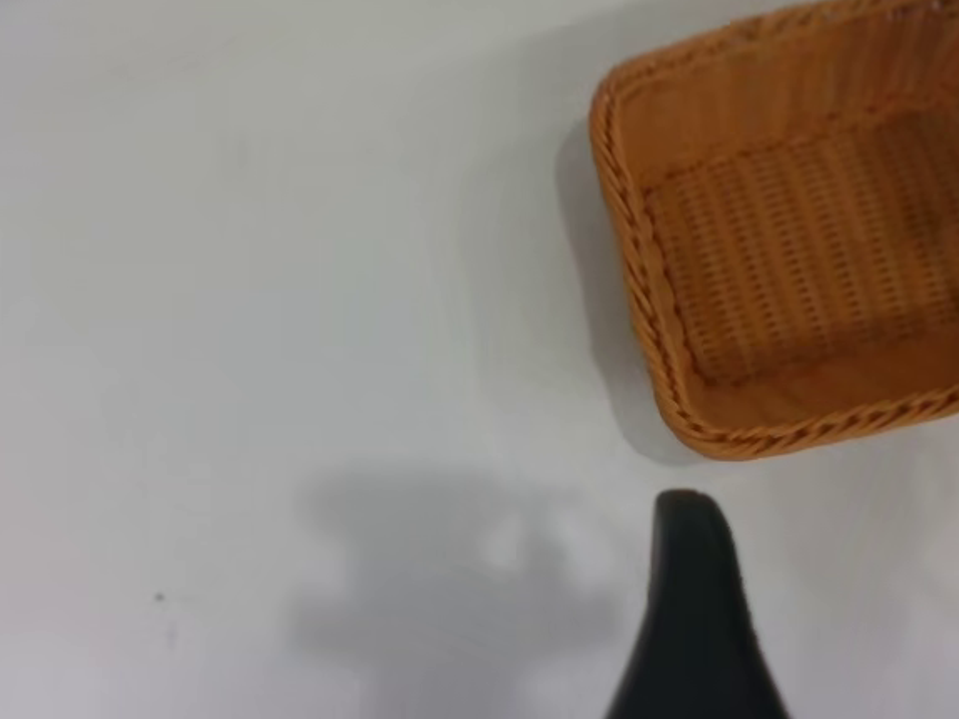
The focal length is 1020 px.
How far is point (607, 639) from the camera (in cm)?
9.3
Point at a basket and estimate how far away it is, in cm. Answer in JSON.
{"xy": [819, 253], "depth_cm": 56.2}
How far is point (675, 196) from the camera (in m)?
0.564
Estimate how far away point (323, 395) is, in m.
0.555
